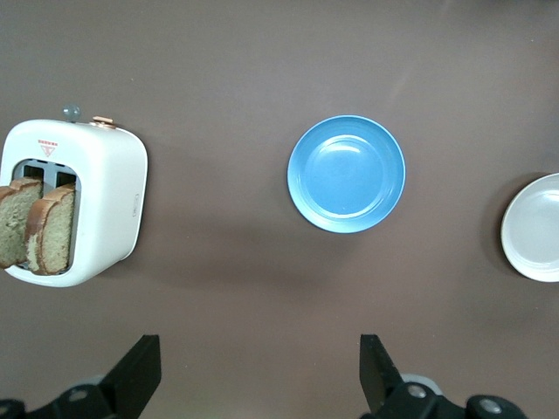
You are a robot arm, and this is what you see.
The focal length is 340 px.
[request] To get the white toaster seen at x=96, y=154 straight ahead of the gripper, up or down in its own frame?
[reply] up
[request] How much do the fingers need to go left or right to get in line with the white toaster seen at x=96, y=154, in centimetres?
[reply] 23.3 centimetres to the left
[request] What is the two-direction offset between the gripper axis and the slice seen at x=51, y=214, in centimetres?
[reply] 26.5 centimetres to the left and 4.0 centimetres up
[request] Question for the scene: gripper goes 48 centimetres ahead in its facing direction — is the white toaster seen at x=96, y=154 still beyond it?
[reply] no
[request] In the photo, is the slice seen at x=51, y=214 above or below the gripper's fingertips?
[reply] above
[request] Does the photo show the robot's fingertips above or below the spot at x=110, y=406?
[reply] above
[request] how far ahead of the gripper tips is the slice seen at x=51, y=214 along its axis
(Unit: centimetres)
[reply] ~23.8 centimetres
